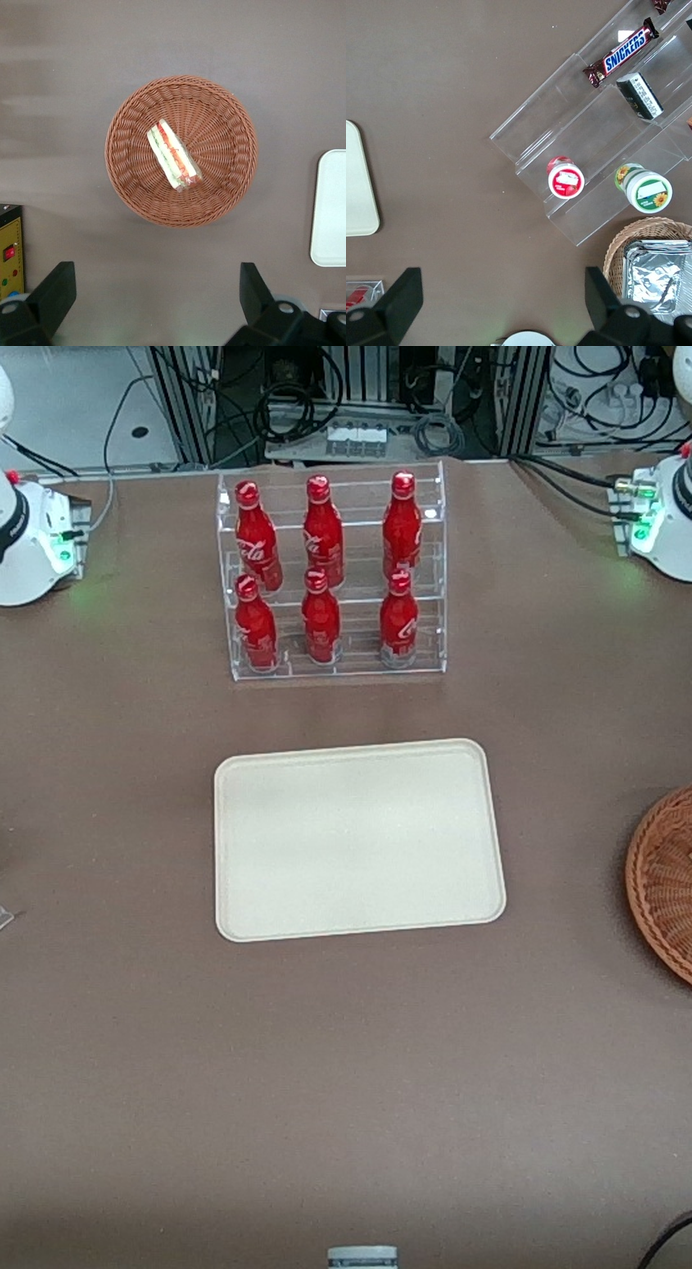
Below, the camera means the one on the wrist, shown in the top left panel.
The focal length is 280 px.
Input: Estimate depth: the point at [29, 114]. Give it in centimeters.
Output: 59.0 cm or so.
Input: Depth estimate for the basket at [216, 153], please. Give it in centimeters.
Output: I'd say 57.5 cm.
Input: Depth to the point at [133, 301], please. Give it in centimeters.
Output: It's 65.5 cm away.
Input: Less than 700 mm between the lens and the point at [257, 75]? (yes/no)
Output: yes
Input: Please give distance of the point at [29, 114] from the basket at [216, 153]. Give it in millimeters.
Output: Just about 397 mm.
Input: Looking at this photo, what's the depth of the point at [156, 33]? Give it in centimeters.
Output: 55.6 cm or so.
